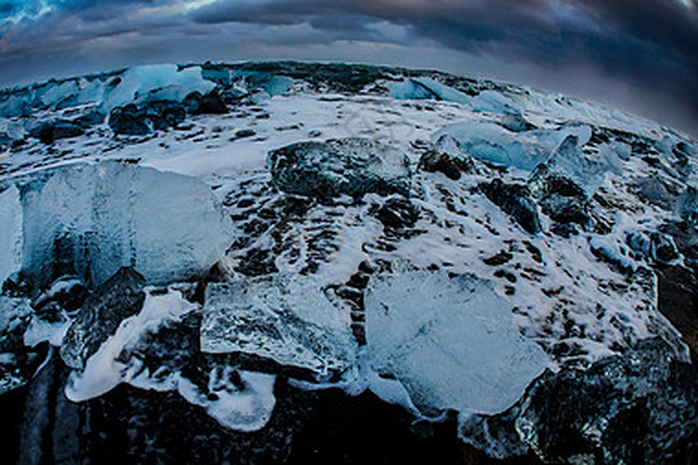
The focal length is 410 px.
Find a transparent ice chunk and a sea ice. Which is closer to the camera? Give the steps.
Transparent ice chunk: at (122, 225), depth ≈ 123.6 cm
Sea ice: at (449, 342), depth ≈ 96.1 cm
Comparison: 96.1 < 123.6
Closer to the camera: sea ice
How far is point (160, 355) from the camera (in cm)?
100.9
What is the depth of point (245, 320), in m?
1.00
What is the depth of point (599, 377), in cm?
89.0
